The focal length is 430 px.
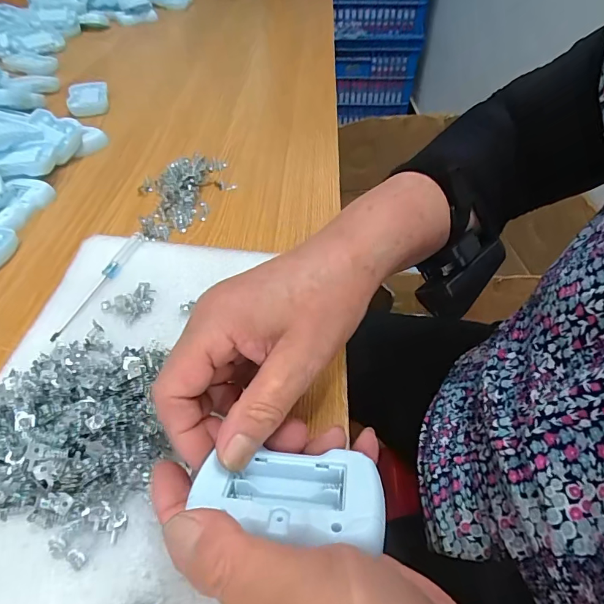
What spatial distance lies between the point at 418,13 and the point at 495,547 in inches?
85.31

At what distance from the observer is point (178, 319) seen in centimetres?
34.0

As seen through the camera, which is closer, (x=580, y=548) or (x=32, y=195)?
(x=580, y=548)

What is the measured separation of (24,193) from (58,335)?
216 mm

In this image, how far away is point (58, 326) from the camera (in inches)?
12.94

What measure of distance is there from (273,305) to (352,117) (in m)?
2.169

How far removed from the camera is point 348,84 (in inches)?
78.73

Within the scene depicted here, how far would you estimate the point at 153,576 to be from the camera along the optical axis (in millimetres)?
218

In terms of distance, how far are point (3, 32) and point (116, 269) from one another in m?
0.710

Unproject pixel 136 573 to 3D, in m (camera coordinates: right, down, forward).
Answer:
(-0.085, 0.139, 0.219)

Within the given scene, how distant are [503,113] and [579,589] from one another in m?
0.318

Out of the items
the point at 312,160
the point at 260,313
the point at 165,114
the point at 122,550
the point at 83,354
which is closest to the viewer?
the point at 260,313

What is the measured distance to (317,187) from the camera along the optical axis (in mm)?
492

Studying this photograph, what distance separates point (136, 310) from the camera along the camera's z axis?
1.120 ft

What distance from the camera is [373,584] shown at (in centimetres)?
14.4

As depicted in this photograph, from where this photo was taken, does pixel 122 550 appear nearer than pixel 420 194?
Yes

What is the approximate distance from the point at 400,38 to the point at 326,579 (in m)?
2.204

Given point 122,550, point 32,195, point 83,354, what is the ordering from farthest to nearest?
point 32,195
point 83,354
point 122,550

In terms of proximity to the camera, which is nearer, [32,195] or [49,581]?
[49,581]

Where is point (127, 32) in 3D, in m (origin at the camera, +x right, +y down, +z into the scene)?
(-0.372, -0.574, 0.909)

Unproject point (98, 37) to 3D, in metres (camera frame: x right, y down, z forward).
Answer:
(-0.415, -0.542, 0.874)

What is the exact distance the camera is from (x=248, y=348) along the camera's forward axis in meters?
0.202

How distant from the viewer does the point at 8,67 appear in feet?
2.432
